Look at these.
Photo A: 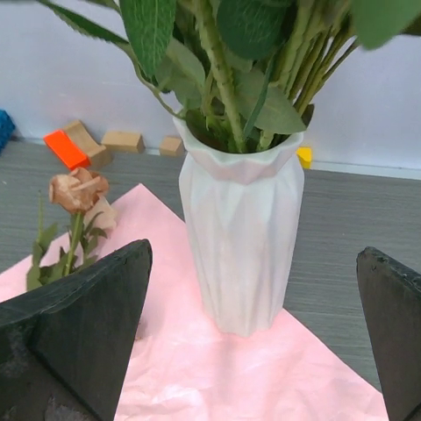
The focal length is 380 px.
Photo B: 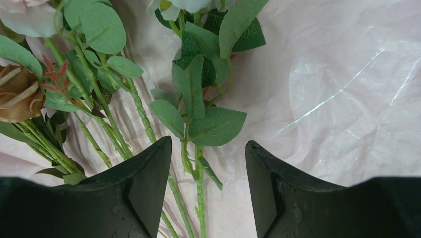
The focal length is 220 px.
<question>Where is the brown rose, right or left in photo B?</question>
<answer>Left</answer>
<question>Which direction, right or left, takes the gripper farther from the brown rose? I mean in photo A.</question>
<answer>Right</answer>
